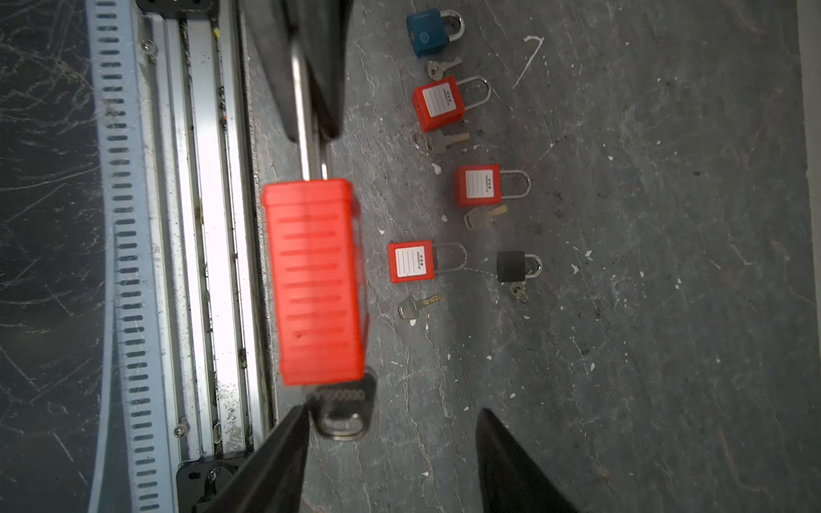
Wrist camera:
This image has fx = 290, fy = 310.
Q: Where is the bare silver key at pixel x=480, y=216 vertically in the frame compared to the red padlock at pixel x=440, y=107, up or down?
A: Down.
Q: Should the gripper move to the right or to the left in order to line up with the red padlock?
A: Right.
Q: are your jaws right of the bare silver key? Write 1 for yes and 0 for no.
A: 0
Q: Say the robot moves its gripper 0.1 m forward in the direction it's pointing. Would the fingertips end up past where they'd be level with the bare silver key? Write 1 for yes and 0 for no.
A: 0
